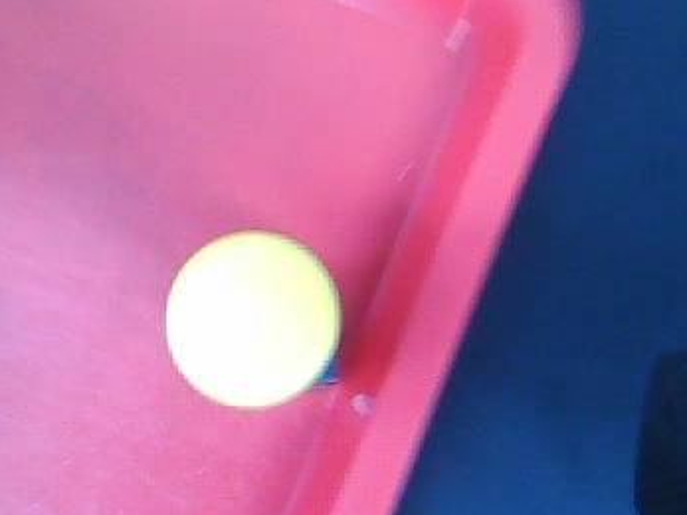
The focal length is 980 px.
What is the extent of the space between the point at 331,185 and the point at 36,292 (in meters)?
0.100

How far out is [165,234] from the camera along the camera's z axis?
316 millimetres

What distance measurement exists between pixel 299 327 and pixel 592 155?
132 millimetres

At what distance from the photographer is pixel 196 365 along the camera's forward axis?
239mm

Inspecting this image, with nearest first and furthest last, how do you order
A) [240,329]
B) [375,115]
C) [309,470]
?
[240,329] < [309,470] < [375,115]

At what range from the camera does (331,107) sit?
12.76 inches

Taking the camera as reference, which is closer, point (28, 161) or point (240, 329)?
point (240, 329)

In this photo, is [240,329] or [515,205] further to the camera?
[515,205]

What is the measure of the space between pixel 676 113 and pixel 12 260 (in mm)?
220

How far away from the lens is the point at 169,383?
309mm

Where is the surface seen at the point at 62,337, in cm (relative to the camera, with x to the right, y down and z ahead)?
(-8.9, 2.5, 31.0)

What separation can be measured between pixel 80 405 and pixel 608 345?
164mm

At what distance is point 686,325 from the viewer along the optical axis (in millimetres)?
311

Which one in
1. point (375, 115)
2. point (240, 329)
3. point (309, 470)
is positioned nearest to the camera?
point (240, 329)

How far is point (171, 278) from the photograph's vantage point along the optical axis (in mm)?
314

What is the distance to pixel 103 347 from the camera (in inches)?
12.21

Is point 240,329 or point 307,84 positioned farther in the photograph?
point 307,84

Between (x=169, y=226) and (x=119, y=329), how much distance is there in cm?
3.6

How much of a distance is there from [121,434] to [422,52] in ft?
0.516

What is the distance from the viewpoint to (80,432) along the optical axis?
306 millimetres

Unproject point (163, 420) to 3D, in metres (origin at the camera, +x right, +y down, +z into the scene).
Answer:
(-0.056, 0.050, 0.307)

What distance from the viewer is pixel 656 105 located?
1.063ft

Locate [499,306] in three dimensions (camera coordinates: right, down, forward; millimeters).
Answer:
(49, 15, 312)
